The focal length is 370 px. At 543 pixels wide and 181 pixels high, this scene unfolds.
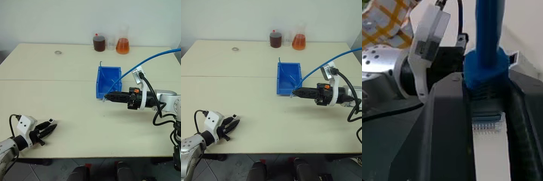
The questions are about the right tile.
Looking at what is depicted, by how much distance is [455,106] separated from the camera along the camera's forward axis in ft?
0.251

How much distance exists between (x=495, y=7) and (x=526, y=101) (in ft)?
0.067

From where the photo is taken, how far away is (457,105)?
0.077m

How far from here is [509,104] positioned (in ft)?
0.285

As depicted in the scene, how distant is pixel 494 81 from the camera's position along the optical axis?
0.090m

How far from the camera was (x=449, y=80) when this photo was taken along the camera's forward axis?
0.089 meters

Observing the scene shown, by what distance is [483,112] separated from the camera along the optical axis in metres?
0.097

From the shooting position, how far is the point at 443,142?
0.223ft

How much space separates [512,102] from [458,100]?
0.013 meters

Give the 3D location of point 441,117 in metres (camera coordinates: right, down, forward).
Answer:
(-0.002, 0.005, 0.074)

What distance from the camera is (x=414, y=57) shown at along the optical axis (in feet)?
1.172

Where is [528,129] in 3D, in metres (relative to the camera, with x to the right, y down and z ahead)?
(0.014, 0.007, 0.072)

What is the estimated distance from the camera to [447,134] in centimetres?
7.0

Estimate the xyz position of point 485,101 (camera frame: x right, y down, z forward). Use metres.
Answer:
(0.008, 0.003, 0.094)
